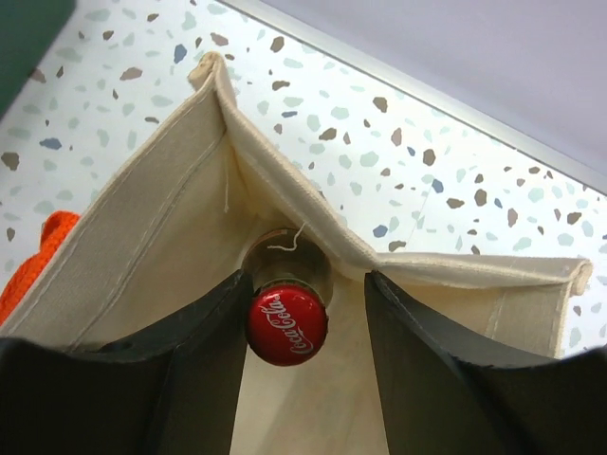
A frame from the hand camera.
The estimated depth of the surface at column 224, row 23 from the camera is 15.6 inches.
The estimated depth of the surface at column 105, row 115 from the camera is 14.5 inches.
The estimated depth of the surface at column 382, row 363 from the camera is 4.6 inches.
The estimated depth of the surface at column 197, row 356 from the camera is 3.1 inches.
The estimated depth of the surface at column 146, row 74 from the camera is 14.9 inches.
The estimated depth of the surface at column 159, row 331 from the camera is 3.4 inches.
